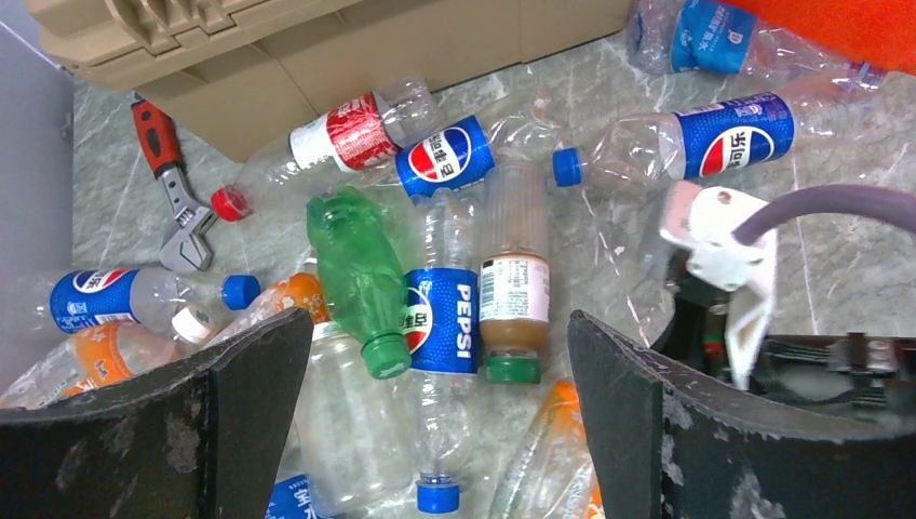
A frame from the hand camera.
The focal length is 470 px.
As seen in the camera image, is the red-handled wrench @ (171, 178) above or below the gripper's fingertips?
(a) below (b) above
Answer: b
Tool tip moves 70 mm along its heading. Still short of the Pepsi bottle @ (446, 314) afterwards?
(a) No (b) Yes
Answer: b
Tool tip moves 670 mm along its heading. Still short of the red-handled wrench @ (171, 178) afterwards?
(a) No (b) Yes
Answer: a
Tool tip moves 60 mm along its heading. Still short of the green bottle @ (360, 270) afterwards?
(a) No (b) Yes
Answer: b
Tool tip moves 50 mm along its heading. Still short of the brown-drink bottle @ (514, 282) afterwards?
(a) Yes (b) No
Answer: a
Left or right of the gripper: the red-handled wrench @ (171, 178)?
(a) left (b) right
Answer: a
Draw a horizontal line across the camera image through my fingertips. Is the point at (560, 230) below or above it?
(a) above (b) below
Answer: a
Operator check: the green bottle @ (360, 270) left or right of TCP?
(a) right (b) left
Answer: b
